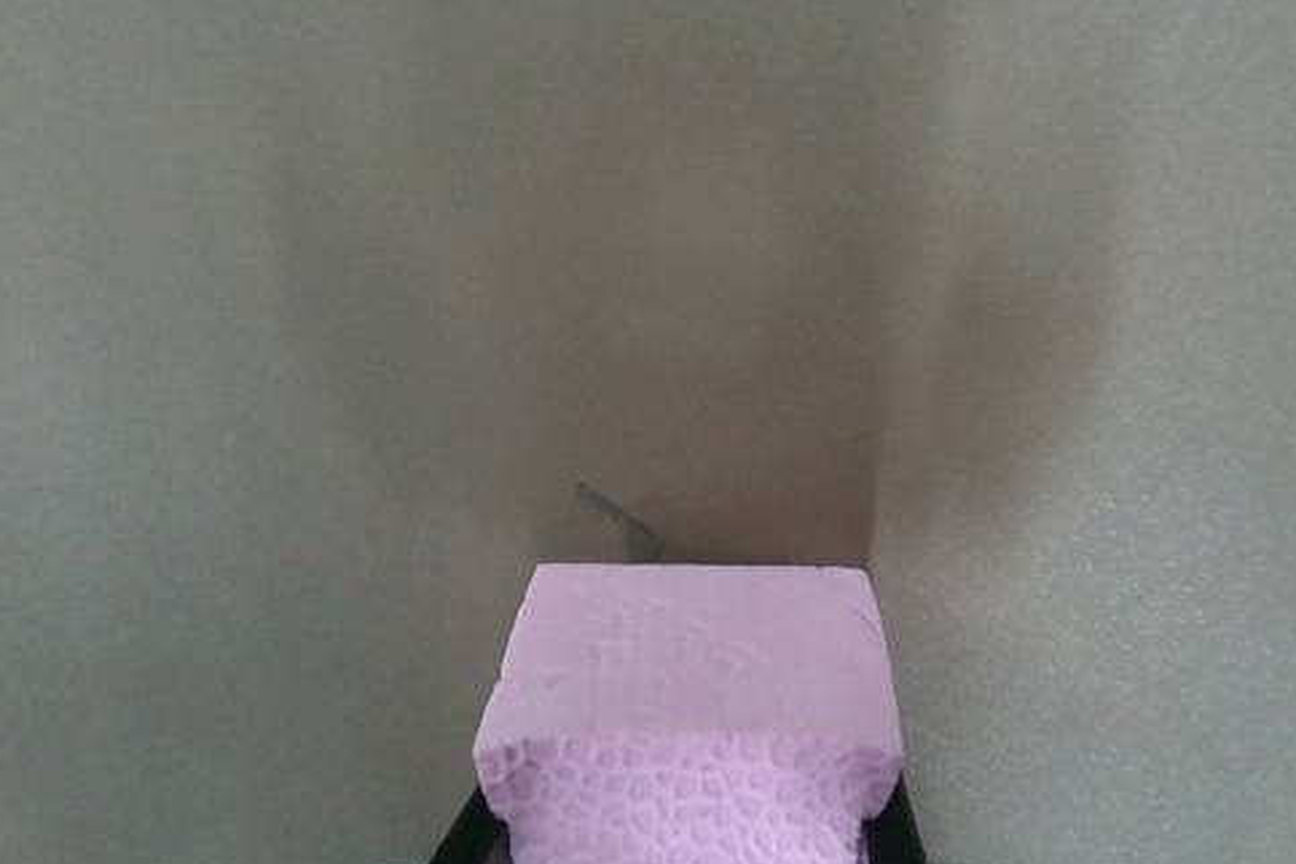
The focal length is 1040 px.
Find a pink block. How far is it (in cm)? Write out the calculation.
Position in the image: (688, 741)
Edges: (511, 829), (859, 829)
Span in the image = 859 - 511 = 348 px
Real span: about 4.6 cm
Distance = focal length * real span / span in the image = 1040 * 4.6 / 348 = 13.7 cm
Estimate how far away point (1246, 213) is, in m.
0.162
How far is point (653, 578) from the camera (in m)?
0.175
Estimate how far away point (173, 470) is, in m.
0.211
